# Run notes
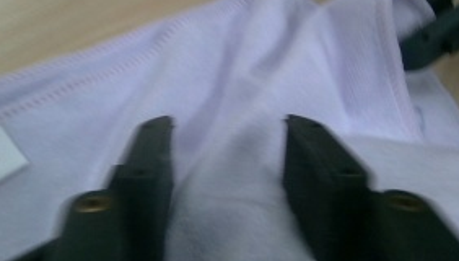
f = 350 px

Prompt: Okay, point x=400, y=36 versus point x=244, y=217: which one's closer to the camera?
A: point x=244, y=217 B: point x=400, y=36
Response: A

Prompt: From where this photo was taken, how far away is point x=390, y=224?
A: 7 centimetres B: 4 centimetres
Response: A

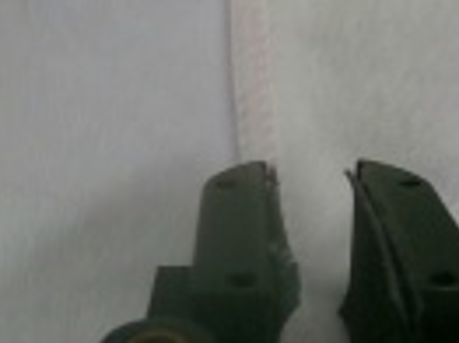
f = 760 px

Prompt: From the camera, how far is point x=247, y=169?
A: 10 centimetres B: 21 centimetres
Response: A

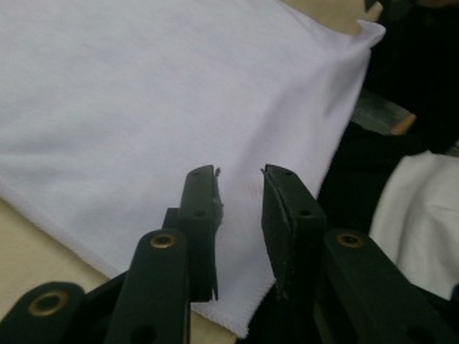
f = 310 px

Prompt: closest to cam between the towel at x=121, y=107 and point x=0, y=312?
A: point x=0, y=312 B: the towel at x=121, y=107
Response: A

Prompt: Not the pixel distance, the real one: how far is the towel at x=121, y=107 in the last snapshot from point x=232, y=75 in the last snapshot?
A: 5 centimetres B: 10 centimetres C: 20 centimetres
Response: B

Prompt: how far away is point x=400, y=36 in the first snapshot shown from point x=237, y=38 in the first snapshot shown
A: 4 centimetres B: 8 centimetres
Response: B

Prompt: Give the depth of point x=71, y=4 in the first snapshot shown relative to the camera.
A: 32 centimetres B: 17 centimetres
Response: B

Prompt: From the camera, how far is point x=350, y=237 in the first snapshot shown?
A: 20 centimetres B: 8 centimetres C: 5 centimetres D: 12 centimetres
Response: B

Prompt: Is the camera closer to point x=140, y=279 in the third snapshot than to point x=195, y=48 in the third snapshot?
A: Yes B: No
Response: A

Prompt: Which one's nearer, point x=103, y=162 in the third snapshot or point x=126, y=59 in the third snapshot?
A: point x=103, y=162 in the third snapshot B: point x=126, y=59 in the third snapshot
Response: A

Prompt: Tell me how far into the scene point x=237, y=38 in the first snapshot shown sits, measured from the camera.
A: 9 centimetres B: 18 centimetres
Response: B

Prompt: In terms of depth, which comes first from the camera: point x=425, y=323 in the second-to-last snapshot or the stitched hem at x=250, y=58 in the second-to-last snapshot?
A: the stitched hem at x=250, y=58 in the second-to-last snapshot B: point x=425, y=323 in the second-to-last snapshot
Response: B

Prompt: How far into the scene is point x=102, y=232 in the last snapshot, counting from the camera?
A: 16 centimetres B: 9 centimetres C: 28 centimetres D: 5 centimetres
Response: A

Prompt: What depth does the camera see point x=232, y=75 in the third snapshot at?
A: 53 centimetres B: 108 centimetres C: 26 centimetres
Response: C

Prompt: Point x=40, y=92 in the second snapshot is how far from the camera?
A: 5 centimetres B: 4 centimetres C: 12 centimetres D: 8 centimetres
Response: C

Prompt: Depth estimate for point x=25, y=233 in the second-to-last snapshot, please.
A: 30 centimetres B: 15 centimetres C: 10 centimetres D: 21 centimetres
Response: C

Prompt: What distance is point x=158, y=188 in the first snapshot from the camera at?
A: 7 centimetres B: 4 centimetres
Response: A

